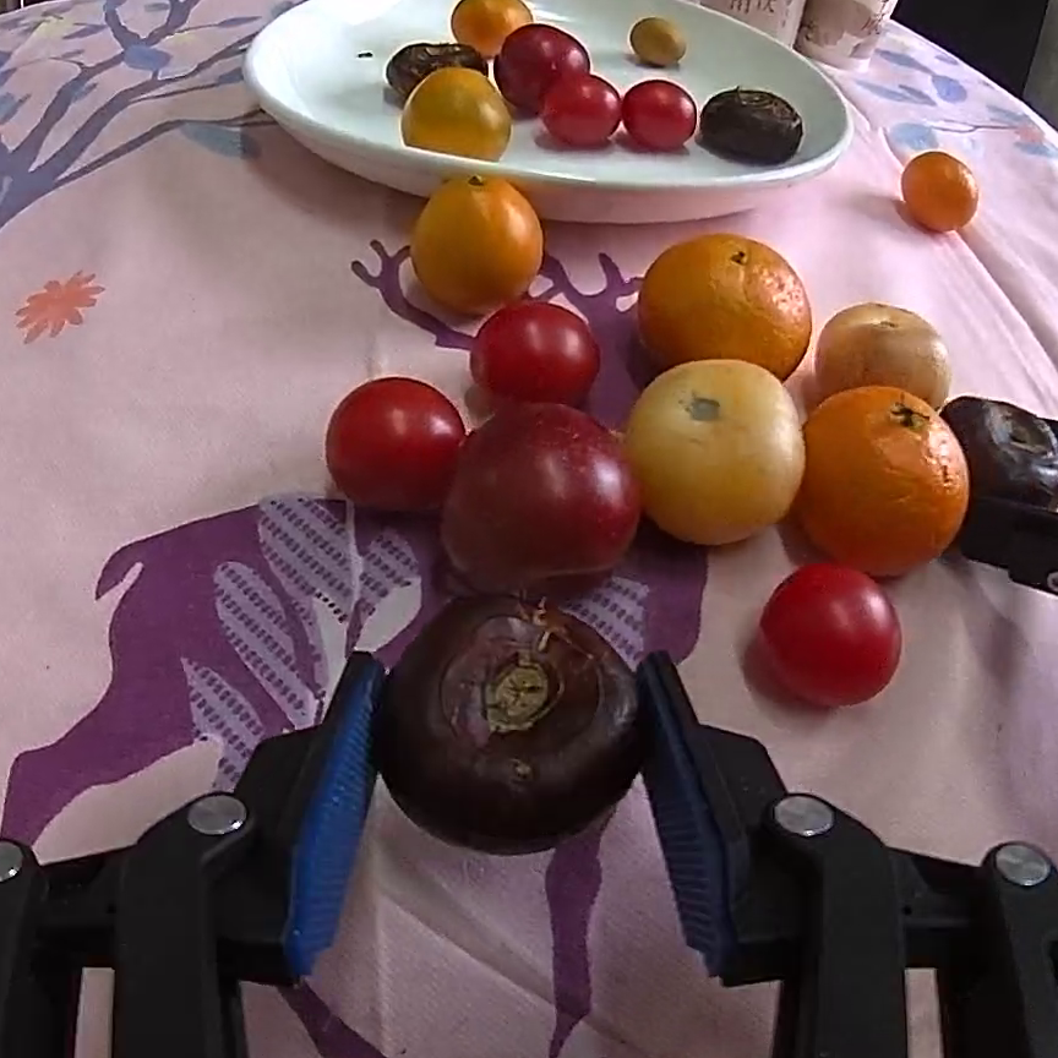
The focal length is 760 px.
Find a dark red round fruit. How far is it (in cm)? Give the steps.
Pixel: (398, 430)
Edges: (370, 508), (415, 379)
Span in the image = √((415 - 370)² + (508 - 379)²) = 137 px
Physical span ≈ 2.9 cm
Depth = focal length · physical span / span in the image = 760 · 2.9 / 137 = 16.1 cm
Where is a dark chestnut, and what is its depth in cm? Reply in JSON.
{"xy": [507, 740], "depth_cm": 10.3}
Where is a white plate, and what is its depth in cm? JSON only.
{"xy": [317, 65], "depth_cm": 29.5}
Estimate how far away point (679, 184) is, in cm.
20.6
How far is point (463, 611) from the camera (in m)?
0.12
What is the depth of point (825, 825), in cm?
7.3
